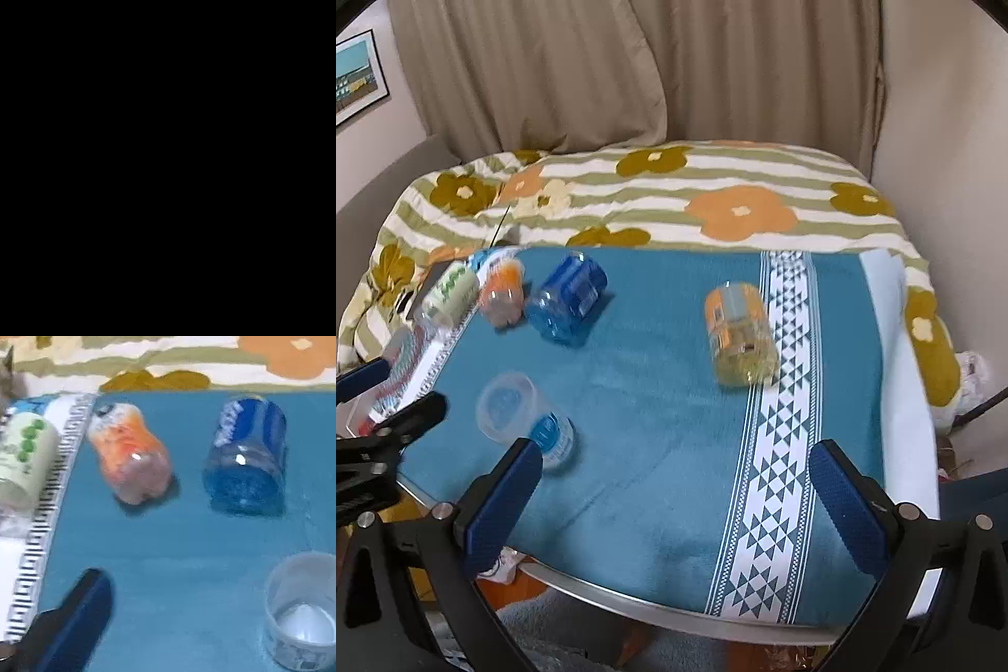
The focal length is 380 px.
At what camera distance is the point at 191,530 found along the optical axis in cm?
31.7

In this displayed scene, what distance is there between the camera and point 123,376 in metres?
0.779

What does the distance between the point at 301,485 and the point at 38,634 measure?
0.951ft

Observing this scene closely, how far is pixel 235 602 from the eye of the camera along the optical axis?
0.274 m

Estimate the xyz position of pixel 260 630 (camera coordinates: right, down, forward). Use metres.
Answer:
(0.063, 0.093, 0.257)

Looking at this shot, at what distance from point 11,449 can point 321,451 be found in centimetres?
29.7

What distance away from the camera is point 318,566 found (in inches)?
8.36

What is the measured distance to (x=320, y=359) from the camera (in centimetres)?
72.2

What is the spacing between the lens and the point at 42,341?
0.937 meters

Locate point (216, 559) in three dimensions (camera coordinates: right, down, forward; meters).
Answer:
(0.038, 0.045, 0.298)

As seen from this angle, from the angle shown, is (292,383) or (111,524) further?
(292,383)

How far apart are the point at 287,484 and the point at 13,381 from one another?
0.739m

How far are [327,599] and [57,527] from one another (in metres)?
0.238

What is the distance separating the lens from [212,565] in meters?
0.295

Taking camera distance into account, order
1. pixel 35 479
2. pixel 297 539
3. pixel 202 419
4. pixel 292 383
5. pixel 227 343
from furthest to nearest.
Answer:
pixel 227 343
pixel 292 383
pixel 202 419
pixel 35 479
pixel 297 539

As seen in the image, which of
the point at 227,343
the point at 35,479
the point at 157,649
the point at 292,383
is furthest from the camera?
the point at 227,343

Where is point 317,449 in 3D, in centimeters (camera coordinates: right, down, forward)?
(14.7, -5.4, 34.8)

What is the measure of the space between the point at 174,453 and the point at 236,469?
0.102m

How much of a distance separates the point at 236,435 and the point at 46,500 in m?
0.195

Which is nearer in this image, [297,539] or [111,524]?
[297,539]

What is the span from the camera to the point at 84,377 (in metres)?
0.804

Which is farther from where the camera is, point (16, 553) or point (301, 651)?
point (16, 553)

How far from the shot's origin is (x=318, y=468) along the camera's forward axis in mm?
334
